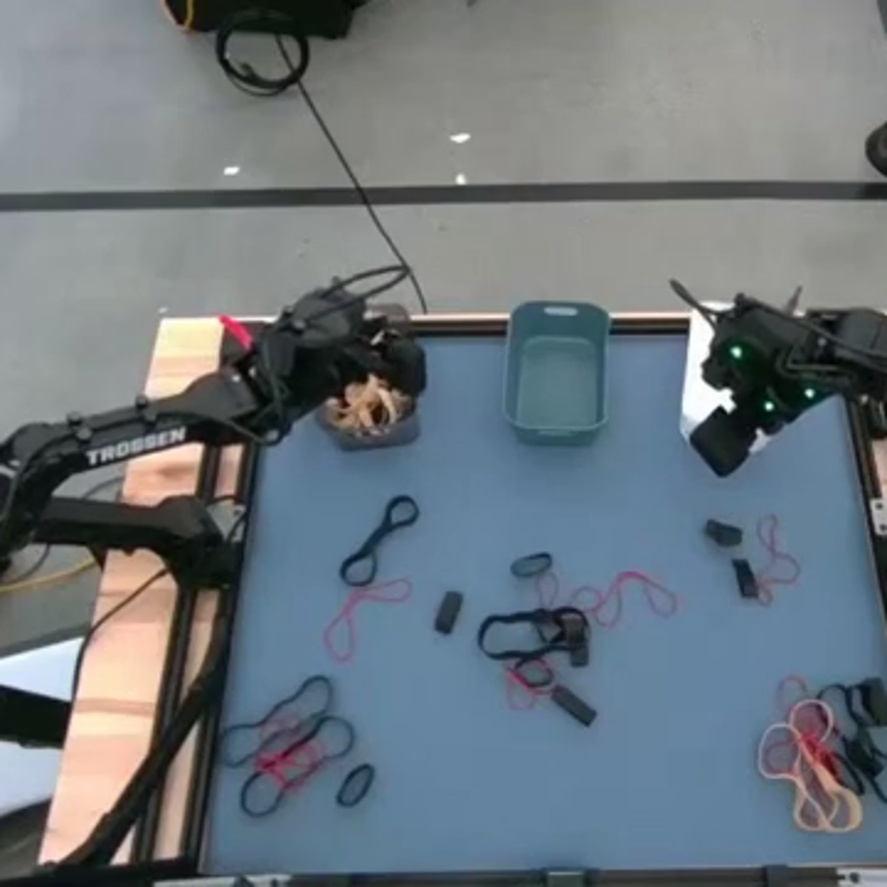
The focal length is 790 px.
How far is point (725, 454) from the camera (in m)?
0.838
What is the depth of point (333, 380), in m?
0.870
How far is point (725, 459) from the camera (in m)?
0.838
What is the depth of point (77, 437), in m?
0.701
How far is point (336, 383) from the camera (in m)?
0.873
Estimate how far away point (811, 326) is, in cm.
75.8
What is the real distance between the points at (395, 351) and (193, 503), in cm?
30.6
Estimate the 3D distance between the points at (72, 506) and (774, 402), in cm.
72.1
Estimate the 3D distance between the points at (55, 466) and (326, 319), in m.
0.279
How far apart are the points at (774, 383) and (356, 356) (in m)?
0.463
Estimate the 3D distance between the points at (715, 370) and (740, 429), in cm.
7.5
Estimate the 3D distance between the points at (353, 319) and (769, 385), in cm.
45.7
